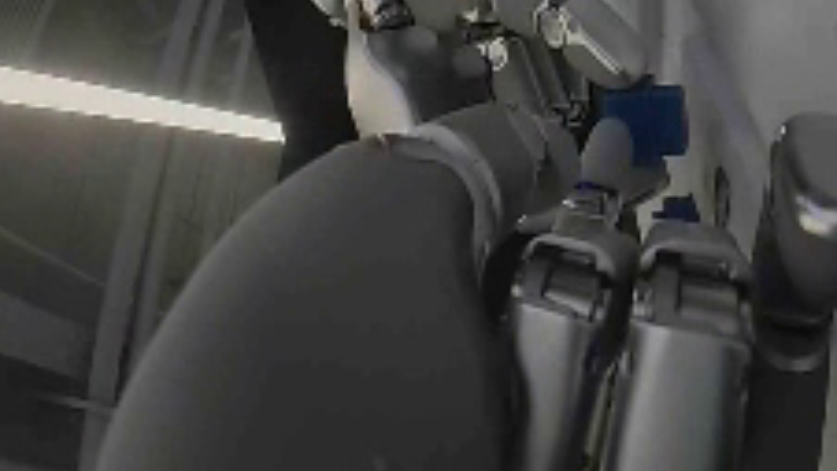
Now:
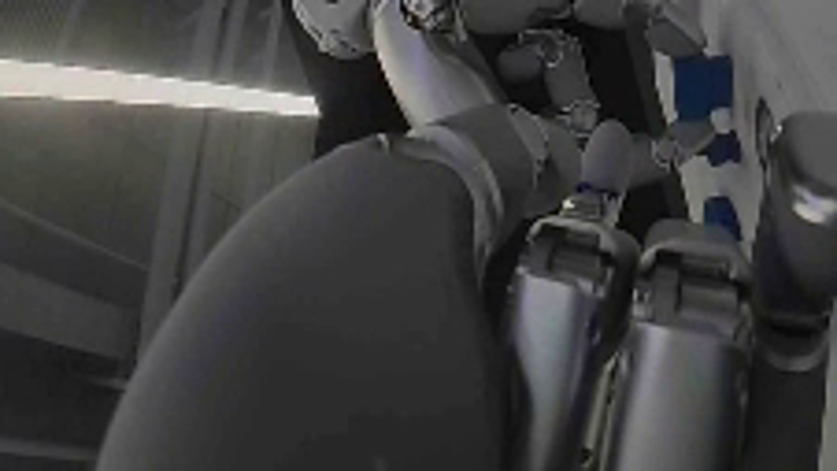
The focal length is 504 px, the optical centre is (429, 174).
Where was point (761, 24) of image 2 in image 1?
[722, 90]
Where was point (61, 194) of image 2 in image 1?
[20, 203]
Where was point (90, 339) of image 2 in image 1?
[43, 354]
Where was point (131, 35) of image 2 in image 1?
[99, 46]
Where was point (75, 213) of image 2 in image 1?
[34, 223]
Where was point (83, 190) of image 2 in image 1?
[42, 201]
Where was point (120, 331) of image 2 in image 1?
[74, 349]
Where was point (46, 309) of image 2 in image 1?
out of view
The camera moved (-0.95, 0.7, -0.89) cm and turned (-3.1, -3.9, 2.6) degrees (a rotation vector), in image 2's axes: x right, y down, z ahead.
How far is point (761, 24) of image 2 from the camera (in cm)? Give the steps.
Match in image 1: (722, 90)
Lens distortion: too large to triangulate
Depth by eye ~ 14.6 cm
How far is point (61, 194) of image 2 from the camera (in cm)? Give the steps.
Match in image 1: (20, 203)
Lens distortion: too large to triangulate
Depth by eye ~ 217.9 cm
